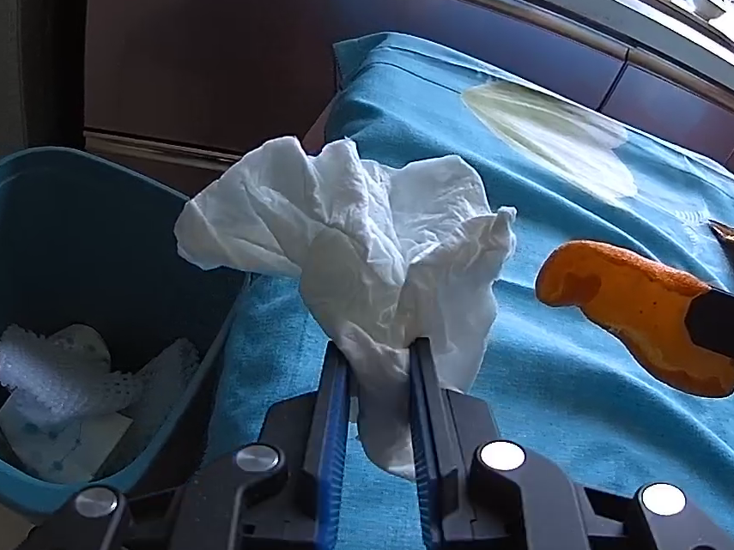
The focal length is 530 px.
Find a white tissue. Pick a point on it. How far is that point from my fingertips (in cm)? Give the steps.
Where the fingertips would meet: at (372, 360), depth ≈ 13.1 cm
White tissue: at (399, 254), depth ≈ 12.8 cm
Ahead = object depth - fingertip depth = 12.8 - 13.1 = -0.3 cm
Right of the fingertips ≈ 0.6 cm
Down from the fingertips ≈ -2.7 cm
Distance = √(ahead² + right² + down²) = √((-0.3)² + 0.6² + (-2.7)²) = 2.8 cm
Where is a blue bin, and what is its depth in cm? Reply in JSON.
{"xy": [56, 238], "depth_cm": 31.9}
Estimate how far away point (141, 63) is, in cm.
60.8
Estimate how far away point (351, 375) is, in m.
0.11
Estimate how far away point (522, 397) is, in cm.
20.6
